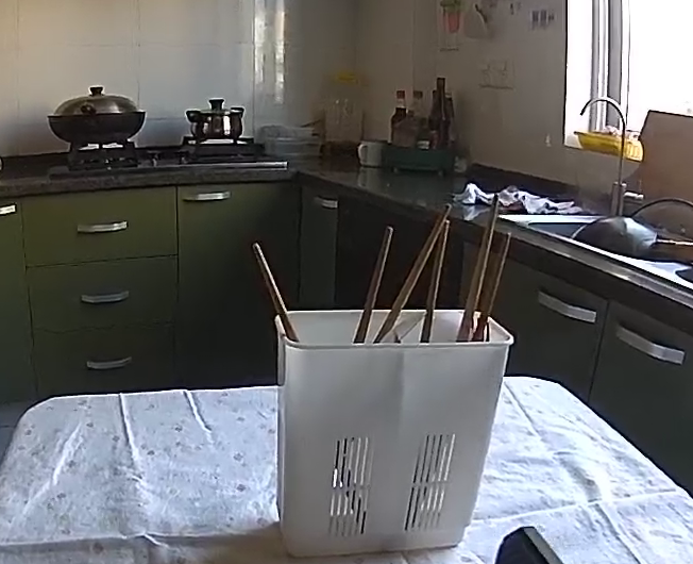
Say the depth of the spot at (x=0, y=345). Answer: 1.80 m
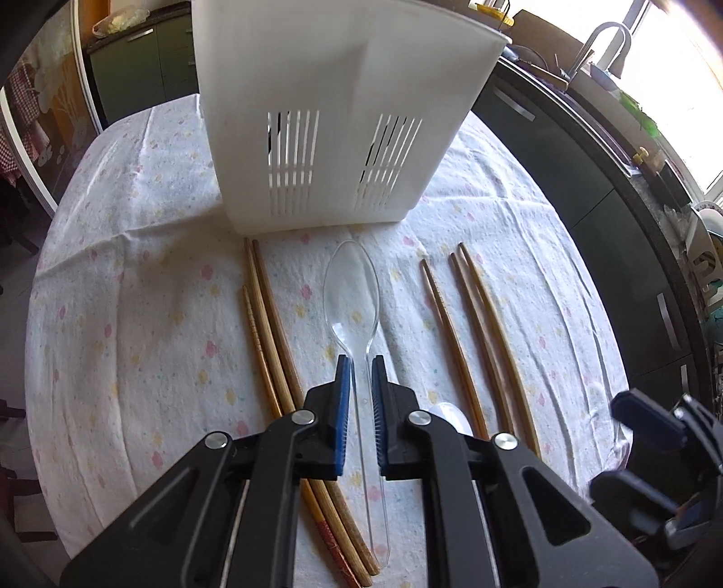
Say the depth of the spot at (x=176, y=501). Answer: 0.04 m
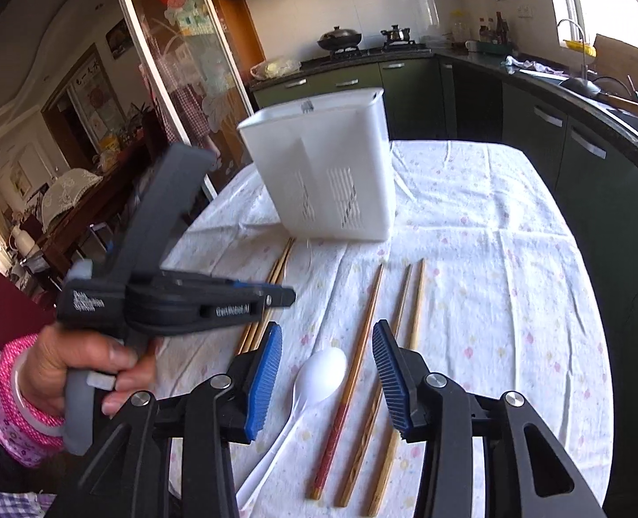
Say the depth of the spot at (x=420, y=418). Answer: 0.06 m
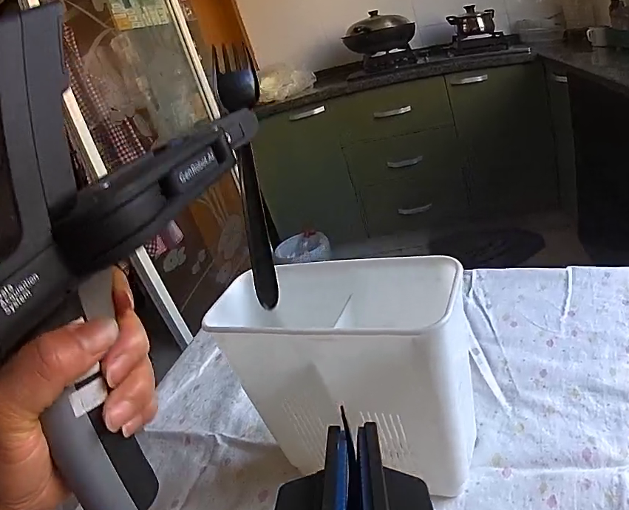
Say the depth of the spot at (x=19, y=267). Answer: 0.12 m
